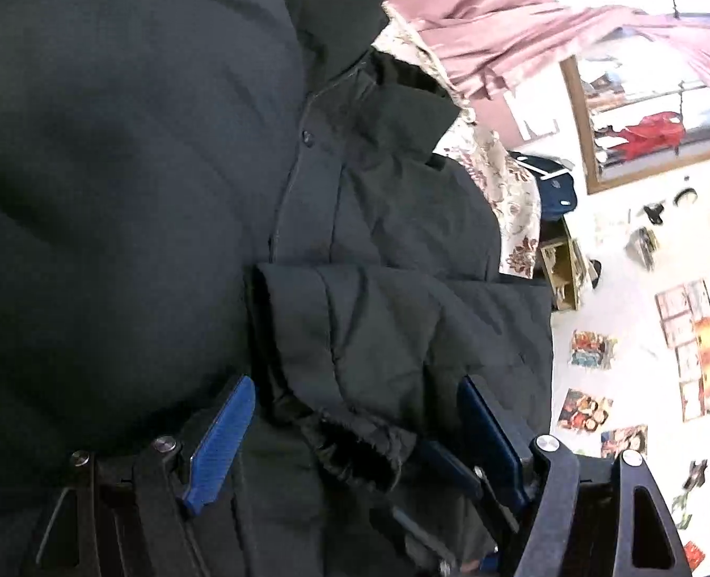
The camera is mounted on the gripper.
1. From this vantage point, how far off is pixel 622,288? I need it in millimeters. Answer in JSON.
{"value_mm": 1754}
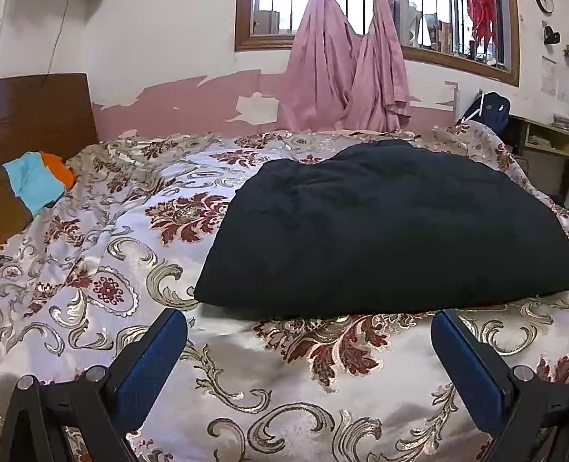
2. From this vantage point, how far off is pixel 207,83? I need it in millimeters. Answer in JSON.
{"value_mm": 1356}
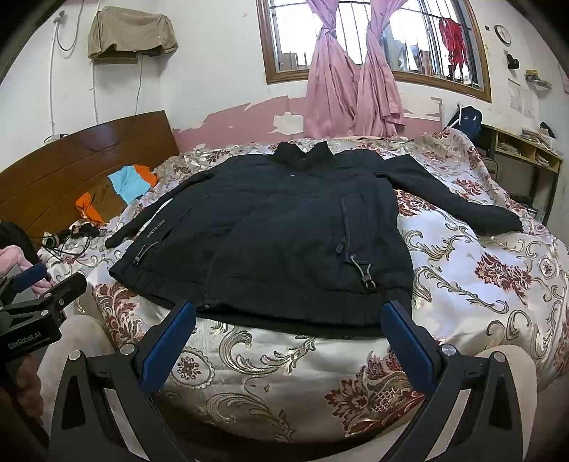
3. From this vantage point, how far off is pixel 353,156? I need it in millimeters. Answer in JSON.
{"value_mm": 627}
